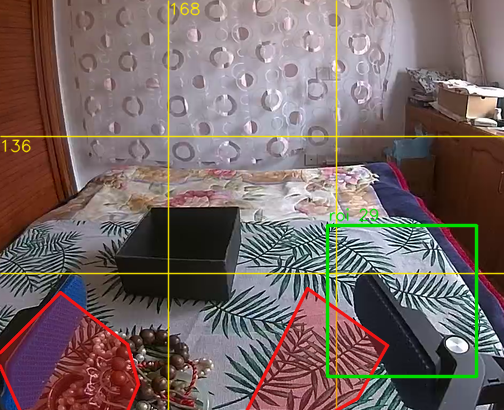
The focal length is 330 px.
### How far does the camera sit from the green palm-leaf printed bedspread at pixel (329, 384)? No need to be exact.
about 10 inches

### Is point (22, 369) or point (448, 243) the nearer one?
point (22, 369)

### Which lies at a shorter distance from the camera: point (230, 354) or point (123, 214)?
point (230, 354)

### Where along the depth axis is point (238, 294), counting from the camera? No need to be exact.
about 15 inches

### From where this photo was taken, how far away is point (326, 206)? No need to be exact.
about 48 inches

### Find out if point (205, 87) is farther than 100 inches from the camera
nope

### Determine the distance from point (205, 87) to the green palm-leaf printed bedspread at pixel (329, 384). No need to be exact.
about 83 inches

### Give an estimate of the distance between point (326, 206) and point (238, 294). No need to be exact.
about 36 inches

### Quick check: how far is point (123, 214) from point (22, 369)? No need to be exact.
about 47 inches

